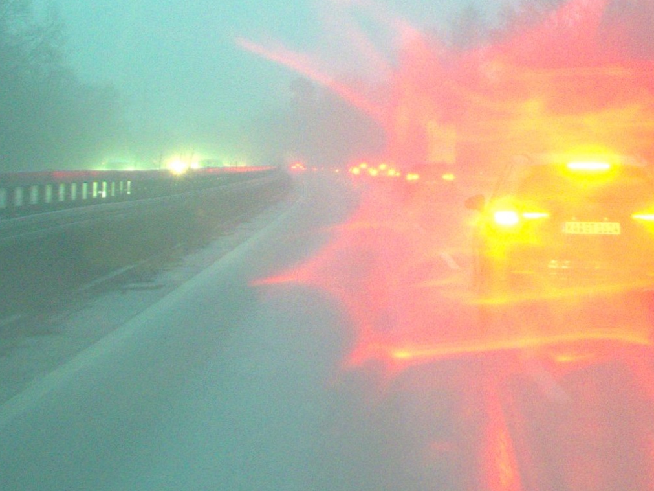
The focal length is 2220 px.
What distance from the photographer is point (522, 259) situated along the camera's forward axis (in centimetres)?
1794

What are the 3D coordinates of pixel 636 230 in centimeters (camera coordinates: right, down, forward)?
(251, -11, 1793)

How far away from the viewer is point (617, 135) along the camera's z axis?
18.0m

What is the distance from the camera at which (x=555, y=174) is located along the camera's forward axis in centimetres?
1799

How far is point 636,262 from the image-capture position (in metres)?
17.9

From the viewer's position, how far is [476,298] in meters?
18.0

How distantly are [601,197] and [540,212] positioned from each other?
0.51m

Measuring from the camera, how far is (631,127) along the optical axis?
702 inches

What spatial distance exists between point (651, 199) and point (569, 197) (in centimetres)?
66

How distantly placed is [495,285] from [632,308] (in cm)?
112

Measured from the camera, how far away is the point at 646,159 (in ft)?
59.0

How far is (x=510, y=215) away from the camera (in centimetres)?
1798

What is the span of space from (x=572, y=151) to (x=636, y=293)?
127cm

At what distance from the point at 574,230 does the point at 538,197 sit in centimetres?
42

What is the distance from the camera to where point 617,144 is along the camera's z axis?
17972mm

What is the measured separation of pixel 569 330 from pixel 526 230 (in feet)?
2.85

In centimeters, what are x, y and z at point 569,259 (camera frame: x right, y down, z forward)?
(197, 12, 1796)

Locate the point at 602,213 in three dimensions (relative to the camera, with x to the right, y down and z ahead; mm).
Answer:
(2236, -256, 17927)
